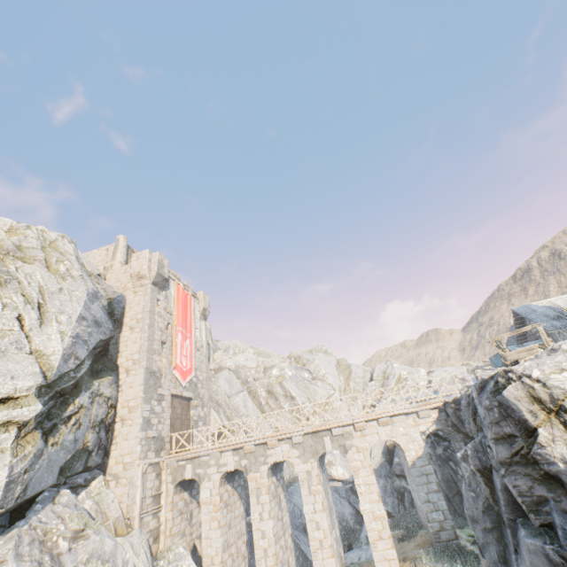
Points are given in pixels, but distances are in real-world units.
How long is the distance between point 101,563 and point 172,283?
59.0 ft

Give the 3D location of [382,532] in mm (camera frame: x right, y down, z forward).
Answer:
(4919, 12375, 14117)

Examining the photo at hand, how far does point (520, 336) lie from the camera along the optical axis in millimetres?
25641

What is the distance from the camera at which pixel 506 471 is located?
9.34 meters

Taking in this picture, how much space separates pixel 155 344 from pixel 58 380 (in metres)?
7.94

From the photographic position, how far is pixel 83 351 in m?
14.5

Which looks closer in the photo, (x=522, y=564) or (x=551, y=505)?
(x=551, y=505)

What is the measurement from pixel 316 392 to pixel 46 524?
28104 millimetres

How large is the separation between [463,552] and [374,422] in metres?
6.17

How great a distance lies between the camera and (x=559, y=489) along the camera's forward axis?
7.87 m

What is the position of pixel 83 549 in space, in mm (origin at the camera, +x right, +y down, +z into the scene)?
(-7570, 10088, 10742)

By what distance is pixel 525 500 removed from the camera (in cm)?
877

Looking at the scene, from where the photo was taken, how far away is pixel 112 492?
48.1 feet

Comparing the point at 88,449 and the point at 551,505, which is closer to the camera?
the point at 551,505

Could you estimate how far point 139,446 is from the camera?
54.0ft

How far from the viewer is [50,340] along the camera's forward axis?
41.0 ft

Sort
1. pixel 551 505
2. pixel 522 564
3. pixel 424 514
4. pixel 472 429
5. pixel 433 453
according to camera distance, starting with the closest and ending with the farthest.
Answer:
pixel 551 505
pixel 522 564
pixel 472 429
pixel 424 514
pixel 433 453

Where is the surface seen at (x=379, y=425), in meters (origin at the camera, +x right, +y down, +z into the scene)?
(5.48, 8.11, 16.17)

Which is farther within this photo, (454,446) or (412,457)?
(454,446)

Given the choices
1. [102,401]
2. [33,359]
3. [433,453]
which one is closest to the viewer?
[33,359]

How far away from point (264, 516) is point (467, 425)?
11.7 m

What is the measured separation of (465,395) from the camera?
496 inches

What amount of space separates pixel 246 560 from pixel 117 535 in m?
8.68
